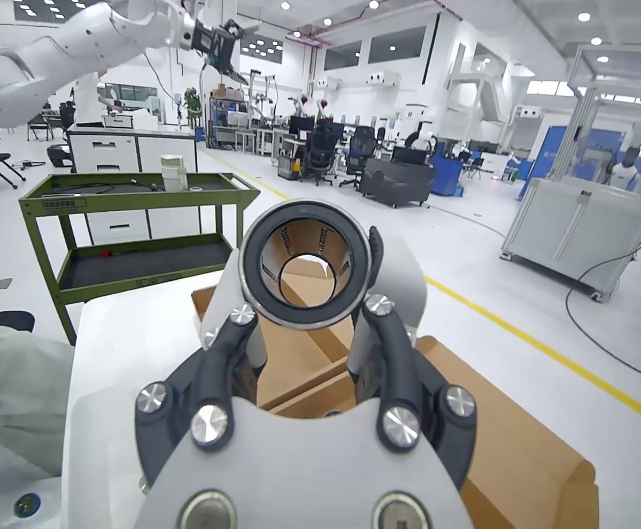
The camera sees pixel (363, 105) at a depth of 22.4 feet.
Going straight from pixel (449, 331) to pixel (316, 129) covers 12.2 feet.
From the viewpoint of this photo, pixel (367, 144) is 13.7 feet away.
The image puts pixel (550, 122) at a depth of 17.8 feet.
